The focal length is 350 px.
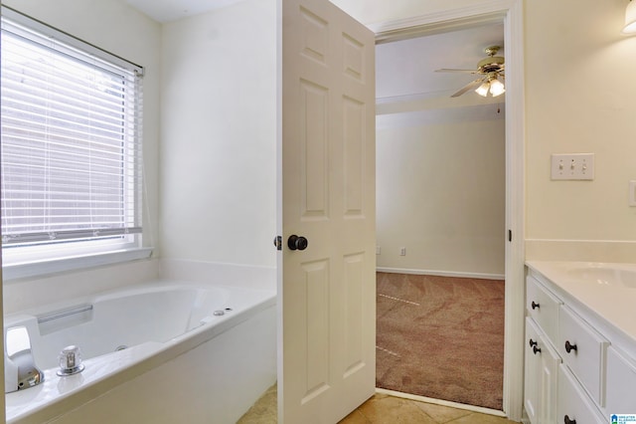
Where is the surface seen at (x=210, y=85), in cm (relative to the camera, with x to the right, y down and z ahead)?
(-77, -91, 252)

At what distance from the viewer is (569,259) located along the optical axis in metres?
1.68

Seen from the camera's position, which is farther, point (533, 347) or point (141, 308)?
point (141, 308)

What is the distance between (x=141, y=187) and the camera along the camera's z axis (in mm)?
2574

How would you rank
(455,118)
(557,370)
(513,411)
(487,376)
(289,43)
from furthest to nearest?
(455,118) → (487,376) → (513,411) → (289,43) → (557,370)

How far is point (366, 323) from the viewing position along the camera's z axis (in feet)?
6.37

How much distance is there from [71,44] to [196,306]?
5.76 ft

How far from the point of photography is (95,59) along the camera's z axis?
224 cm

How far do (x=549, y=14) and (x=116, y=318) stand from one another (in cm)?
288

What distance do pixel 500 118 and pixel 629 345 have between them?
4.82 meters

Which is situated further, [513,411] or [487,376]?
[487,376]

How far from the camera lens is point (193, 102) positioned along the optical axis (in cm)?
258

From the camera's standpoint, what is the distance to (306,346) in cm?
160

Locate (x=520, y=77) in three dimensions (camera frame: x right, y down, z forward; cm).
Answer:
(100, -67, 175)

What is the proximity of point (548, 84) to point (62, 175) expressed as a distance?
2689 mm

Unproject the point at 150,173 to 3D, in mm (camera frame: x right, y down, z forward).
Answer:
(-1257, -287, 2639)

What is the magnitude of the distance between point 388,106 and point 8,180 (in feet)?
14.1

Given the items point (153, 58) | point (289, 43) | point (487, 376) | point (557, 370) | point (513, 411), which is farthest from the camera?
point (153, 58)

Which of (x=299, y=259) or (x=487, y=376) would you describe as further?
(x=487, y=376)

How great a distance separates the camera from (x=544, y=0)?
5.67 feet

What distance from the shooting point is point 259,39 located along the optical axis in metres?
2.36

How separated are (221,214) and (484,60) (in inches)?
111

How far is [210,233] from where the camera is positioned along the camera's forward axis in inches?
100.0
